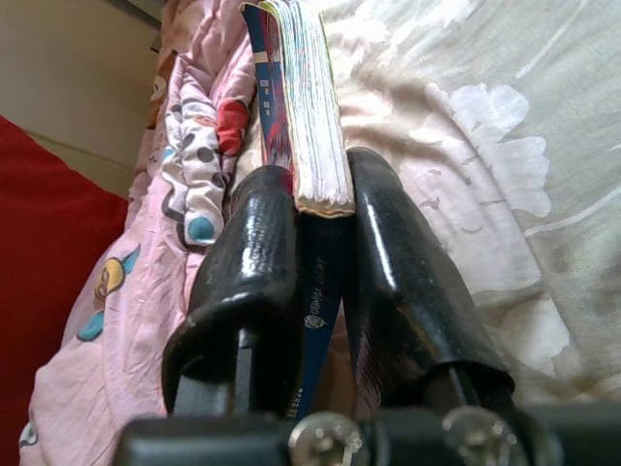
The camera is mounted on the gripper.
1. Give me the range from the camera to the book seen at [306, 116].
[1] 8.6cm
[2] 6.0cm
[1]
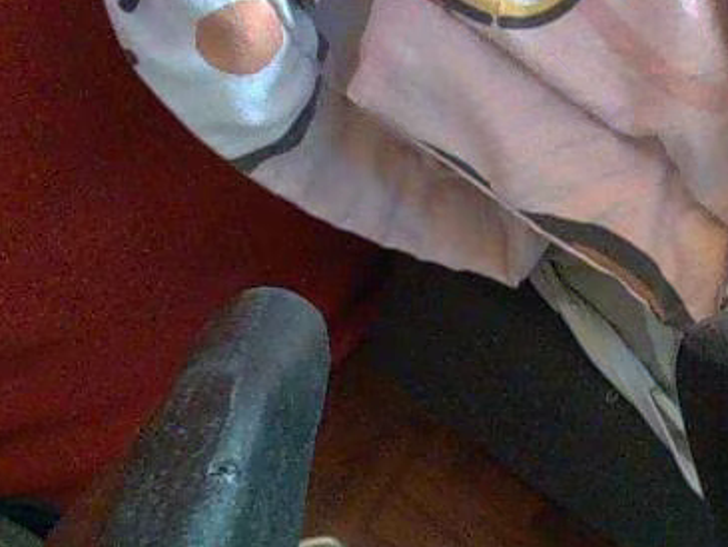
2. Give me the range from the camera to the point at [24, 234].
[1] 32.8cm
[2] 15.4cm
[1]
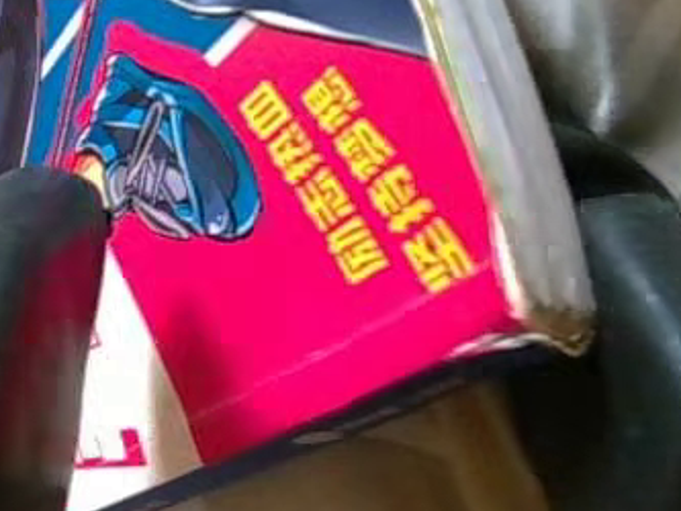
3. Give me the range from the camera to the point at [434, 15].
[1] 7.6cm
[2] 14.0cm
[1]
